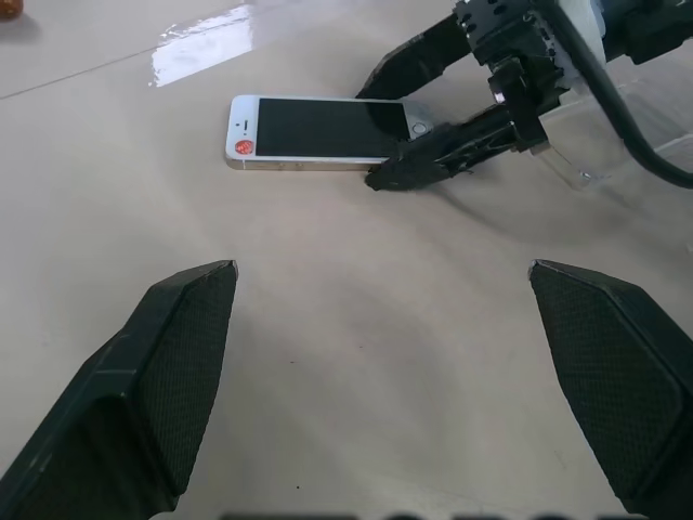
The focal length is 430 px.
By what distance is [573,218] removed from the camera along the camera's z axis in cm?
22.4

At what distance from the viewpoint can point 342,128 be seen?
0.781 feet

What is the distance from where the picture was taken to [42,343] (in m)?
0.154

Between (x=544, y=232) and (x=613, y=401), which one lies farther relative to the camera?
(x=544, y=232)

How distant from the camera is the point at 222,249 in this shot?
18.9 centimetres

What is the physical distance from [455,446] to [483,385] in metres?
0.027

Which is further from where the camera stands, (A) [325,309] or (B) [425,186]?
(B) [425,186]

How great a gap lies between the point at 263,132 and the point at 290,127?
15 mm

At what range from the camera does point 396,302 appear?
18.3cm

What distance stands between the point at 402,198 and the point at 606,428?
0.159 m

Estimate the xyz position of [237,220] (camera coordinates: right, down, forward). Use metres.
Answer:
(-0.051, -0.019, 0.199)

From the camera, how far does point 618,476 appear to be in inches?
2.76

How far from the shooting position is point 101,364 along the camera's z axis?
6.1 cm

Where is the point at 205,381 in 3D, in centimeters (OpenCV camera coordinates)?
(-2.7, 2.3, 8.2)

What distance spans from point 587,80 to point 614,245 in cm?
9.7

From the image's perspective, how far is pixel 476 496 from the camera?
0.142 metres

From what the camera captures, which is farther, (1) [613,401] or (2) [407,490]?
(2) [407,490]
